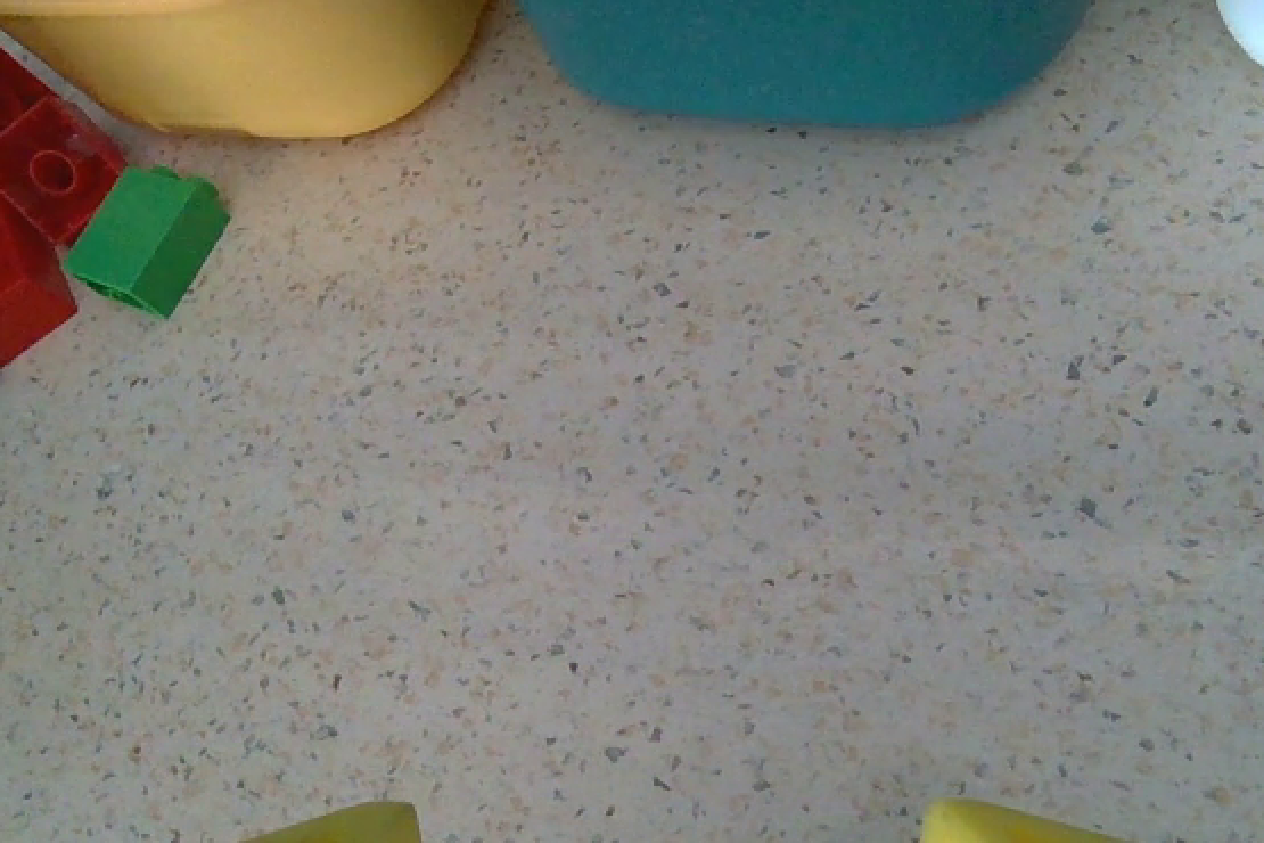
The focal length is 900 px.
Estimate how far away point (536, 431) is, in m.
0.221
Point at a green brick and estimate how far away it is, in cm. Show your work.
Location: (146, 238)
Endpoints: (104, 204), (199, 267)
Span in the image = √((199 − 104)² + (267 − 204)²) = 114 px
Real span ≈ 3.4 cm
Depth = focal length × real span / span in the image = 900 × 3.4 / 114 = 26.8 cm
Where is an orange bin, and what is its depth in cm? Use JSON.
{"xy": [242, 42], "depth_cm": 22.2}
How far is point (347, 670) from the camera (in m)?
0.212
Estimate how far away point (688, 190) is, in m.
0.233
